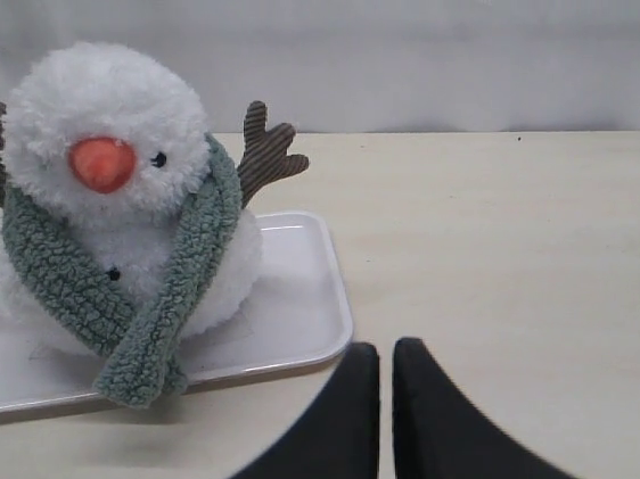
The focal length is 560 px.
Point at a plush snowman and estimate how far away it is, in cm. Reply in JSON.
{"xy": [108, 137], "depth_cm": 28.5}
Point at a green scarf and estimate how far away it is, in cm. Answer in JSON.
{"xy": [172, 308], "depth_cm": 29.8}
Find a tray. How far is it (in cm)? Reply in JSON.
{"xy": [297, 308], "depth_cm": 42.1}
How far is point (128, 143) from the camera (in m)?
0.290
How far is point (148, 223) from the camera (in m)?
0.316
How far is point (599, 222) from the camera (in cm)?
52.4
